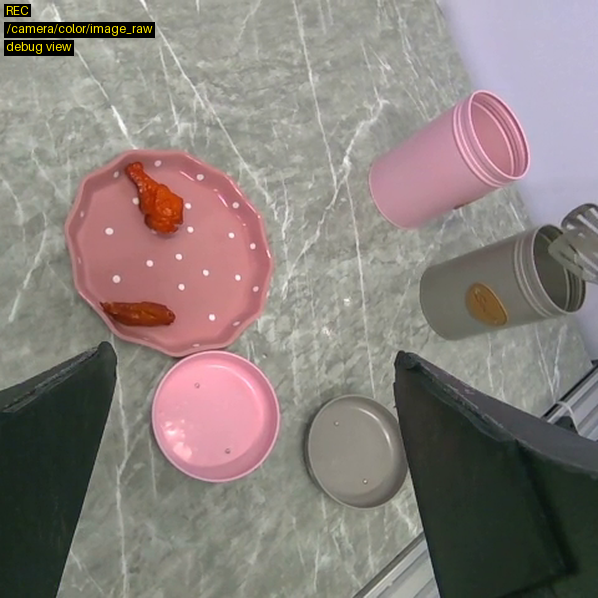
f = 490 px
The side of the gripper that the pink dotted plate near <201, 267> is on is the left.
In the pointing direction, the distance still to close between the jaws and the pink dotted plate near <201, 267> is 24.1 cm.
